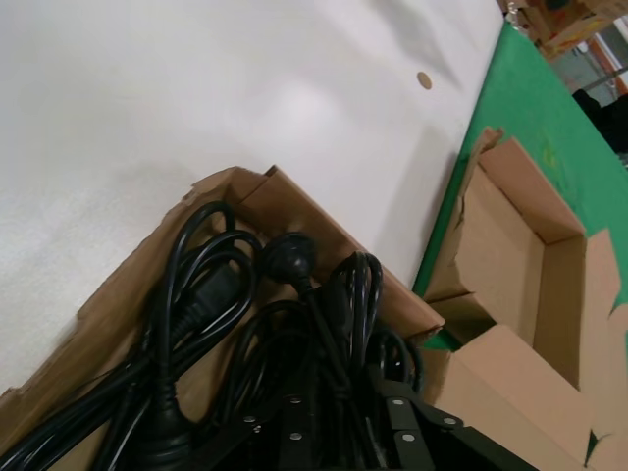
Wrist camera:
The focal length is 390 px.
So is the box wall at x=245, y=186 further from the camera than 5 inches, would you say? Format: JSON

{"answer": true}

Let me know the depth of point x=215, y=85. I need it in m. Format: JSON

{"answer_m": 0.31}

